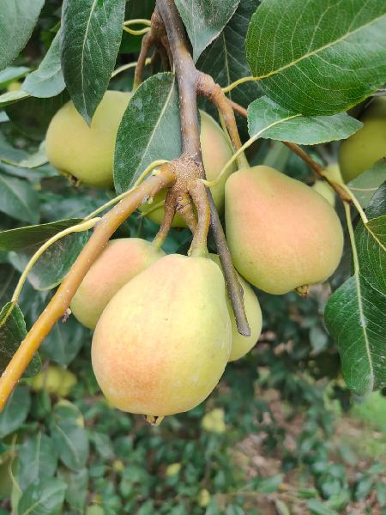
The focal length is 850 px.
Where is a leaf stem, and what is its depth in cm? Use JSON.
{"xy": [45, 246], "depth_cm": 41.7}
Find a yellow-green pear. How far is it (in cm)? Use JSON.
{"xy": [163, 338], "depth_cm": 40.0}
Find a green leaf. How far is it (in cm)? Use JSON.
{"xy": [147, 130], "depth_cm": 48.8}
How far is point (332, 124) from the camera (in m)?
0.450
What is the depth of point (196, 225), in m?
0.438
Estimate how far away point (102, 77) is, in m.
0.475
